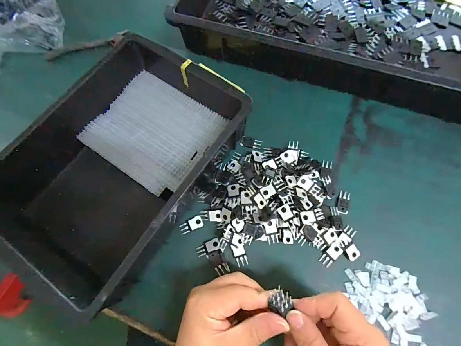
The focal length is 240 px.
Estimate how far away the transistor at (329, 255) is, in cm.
30.7
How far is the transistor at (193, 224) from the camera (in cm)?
32.2
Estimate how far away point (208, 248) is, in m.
0.306
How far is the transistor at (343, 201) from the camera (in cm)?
32.8
